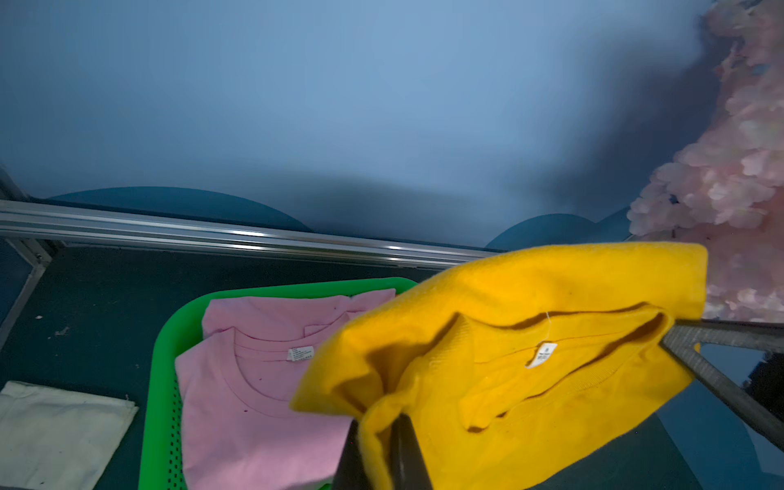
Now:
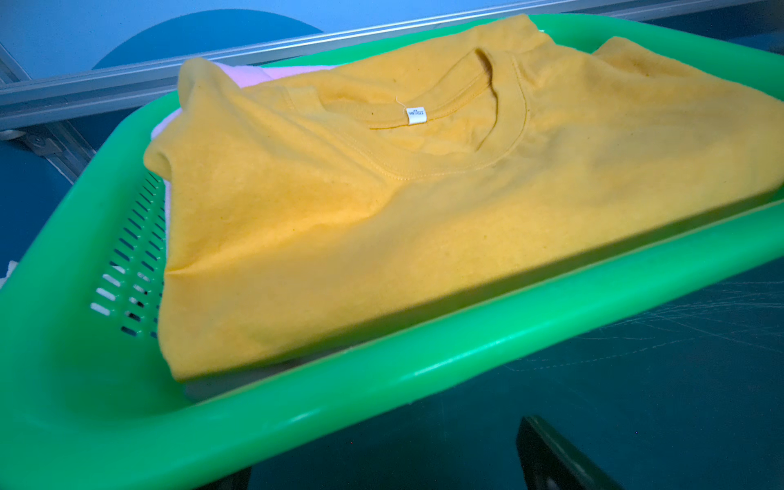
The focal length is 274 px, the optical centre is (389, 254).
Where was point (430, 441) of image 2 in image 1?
out of view
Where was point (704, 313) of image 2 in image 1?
hidden
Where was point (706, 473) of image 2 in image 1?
out of view
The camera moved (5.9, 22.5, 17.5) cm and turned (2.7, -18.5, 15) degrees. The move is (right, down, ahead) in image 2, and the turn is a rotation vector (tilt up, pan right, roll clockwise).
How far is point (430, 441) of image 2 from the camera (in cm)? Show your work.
Same point in image 1: out of view, so can't triangulate
Depth ~ 13.3 cm
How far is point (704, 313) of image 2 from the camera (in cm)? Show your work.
Same point in image 1: hidden, so can't triangulate
Depth ~ 15.9 cm
